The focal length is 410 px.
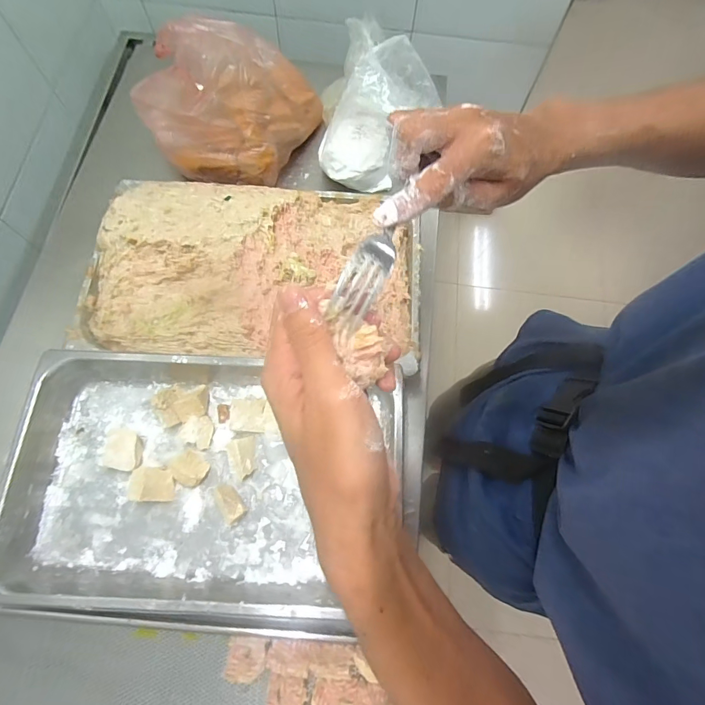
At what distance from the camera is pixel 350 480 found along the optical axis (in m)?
0.188

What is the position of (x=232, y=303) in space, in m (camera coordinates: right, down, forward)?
(-0.190, -0.079, 0.646)

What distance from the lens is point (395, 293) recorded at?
66.0 centimetres

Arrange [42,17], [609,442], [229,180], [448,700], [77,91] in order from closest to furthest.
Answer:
[448,700] → [609,442] → [229,180] → [42,17] → [77,91]

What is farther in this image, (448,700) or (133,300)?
(133,300)

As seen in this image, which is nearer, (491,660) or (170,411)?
(491,660)

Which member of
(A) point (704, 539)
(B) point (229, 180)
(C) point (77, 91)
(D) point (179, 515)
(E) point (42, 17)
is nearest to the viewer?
(A) point (704, 539)

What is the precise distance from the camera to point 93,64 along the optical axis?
1538 mm

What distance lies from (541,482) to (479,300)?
5.065 ft

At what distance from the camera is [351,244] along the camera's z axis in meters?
0.696

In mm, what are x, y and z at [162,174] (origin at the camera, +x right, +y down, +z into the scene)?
(-548, -515, 1173)

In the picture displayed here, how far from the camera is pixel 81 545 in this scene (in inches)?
22.20

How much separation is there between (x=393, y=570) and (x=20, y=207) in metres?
2.025

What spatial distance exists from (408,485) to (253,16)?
1565 millimetres

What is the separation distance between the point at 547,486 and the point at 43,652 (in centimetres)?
64.4

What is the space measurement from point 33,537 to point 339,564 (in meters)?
0.576

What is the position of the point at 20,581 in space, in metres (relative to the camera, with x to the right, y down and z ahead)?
(-0.424, 0.293, 0.518)

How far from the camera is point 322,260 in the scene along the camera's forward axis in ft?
2.184

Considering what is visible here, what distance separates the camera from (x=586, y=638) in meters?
0.264

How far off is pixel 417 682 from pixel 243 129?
78.7 cm

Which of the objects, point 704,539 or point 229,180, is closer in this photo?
point 704,539

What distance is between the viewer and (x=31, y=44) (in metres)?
1.431

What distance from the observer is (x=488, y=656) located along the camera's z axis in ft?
0.864
